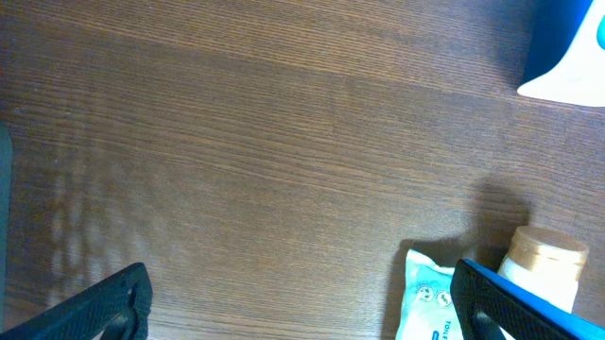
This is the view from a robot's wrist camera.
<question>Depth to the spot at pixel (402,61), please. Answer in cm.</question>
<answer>27.4 cm.</answer>
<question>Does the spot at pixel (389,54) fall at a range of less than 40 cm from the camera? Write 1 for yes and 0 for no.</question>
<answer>1</answer>
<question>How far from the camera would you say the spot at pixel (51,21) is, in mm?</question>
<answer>274 mm.</answer>
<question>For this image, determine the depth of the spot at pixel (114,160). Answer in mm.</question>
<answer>286 mm.</answer>
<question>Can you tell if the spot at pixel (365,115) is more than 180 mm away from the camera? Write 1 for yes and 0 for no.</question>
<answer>1</answer>
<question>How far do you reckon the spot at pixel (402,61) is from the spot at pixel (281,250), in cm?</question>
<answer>20.6 cm.</answer>
